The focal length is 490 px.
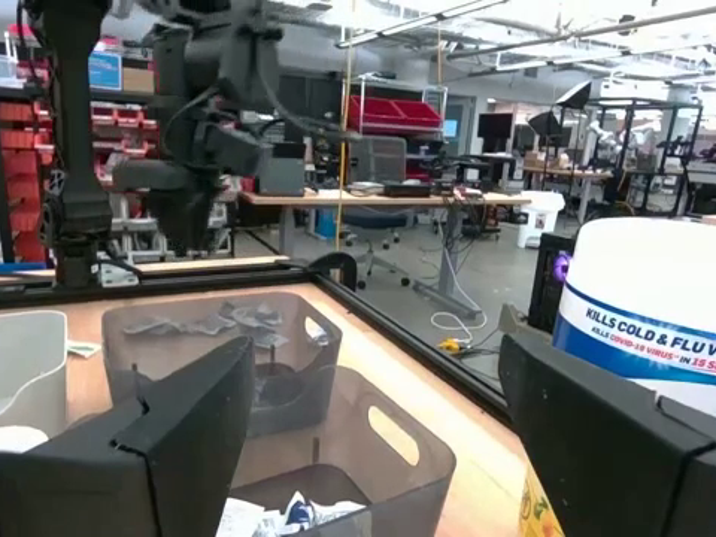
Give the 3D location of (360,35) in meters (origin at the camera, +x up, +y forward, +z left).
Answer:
(2.328, 4.802, -0.013)

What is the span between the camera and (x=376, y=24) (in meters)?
4.727

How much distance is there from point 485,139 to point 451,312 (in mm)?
2446

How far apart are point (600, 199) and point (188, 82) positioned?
4760 millimetres

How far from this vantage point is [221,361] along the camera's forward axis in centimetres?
8.6

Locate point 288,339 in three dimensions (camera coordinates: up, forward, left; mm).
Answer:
(-78, 522, 77)

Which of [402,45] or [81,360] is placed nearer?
[81,360]

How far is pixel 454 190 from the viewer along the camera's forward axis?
114.27 inches

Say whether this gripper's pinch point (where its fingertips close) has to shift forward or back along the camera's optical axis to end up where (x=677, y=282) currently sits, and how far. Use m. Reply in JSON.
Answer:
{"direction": "forward", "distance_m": 0.108}

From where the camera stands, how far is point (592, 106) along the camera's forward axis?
4.680 meters

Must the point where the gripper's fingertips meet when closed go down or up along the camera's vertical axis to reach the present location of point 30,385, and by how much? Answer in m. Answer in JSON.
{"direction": "down", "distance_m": 0.059}

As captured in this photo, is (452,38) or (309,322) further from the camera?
(452,38)

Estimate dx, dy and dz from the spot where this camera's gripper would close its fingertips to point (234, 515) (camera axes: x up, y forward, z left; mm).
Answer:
(-142, 198, 85)

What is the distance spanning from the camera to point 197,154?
1.464ft

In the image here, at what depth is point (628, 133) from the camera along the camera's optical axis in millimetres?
4468

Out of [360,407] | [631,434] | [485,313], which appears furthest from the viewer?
[485,313]

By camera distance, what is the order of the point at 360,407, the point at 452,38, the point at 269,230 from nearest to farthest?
the point at 360,407
the point at 269,230
the point at 452,38

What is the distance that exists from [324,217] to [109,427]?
3798 mm

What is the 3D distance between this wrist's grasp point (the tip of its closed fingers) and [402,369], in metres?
0.450

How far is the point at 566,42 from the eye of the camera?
4.935m

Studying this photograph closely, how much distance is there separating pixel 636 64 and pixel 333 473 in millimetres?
5823

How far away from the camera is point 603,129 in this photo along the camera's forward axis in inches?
182.72

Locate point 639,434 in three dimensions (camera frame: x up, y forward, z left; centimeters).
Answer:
(-2.2, 6.7, -3.8)

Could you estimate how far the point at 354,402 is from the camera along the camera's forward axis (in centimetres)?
36.3

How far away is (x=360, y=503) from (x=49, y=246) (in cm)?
56.0

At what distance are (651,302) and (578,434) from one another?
17.2cm

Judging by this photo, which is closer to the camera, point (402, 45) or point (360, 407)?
point (360, 407)
